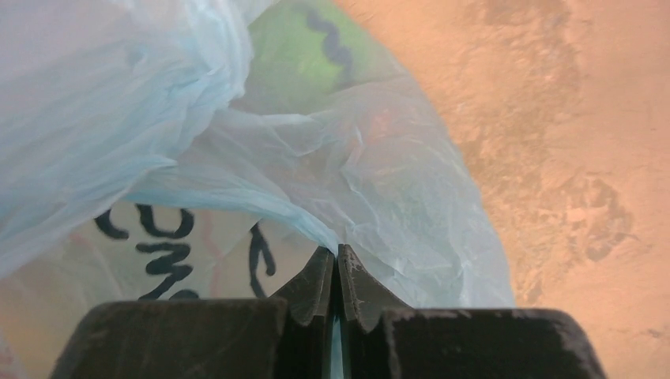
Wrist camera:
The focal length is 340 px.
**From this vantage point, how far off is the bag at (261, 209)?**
around 27.9 cm

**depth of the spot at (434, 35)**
around 28.3 cm

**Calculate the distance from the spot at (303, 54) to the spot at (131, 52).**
around 12.9 cm

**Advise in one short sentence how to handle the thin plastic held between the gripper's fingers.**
Keep a firm grip on the gathered plastic and lift it slowly so that it doesn't tear or slip.

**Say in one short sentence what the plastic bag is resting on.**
The plastic bag is resting on a brownish-orange, mottled surface.

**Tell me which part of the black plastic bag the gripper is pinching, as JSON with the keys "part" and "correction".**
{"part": "a gathered edge of the plastic", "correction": "The bag is pale blue and translucent, not black."}

